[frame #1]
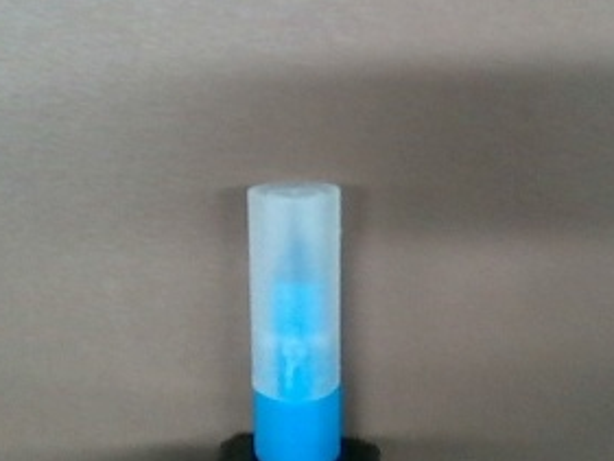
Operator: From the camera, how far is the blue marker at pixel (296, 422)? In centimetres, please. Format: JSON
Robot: {"result_cm": 13.9}
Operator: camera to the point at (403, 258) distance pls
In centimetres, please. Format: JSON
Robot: {"result_cm": 15.3}
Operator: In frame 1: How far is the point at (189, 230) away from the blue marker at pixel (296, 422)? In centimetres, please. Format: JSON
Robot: {"result_cm": 4.0}
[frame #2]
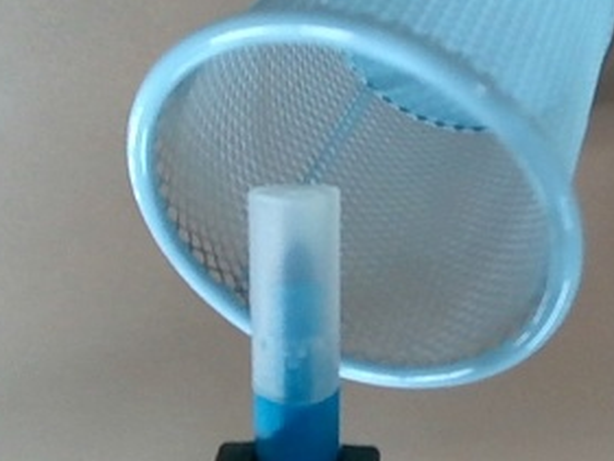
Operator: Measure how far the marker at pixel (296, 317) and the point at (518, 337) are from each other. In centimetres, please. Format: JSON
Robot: {"result_cm": 5.4}
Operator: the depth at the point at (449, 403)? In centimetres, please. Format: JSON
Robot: {"result_cm": 34.7}
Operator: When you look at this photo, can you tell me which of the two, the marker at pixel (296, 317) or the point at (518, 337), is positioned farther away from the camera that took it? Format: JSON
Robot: {"result": "point at (518, 337)"}
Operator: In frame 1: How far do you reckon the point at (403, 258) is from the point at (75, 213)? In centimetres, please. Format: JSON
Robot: {"result_cm": 6.0}
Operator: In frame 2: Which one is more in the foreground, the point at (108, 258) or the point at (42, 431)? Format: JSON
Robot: {"result": "point at (108, 258)"}
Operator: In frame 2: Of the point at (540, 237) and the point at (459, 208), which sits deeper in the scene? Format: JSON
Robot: {"result": "point at (459, 208)"}
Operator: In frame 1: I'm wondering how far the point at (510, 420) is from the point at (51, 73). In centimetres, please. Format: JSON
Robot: {"result_cm": 10.5}
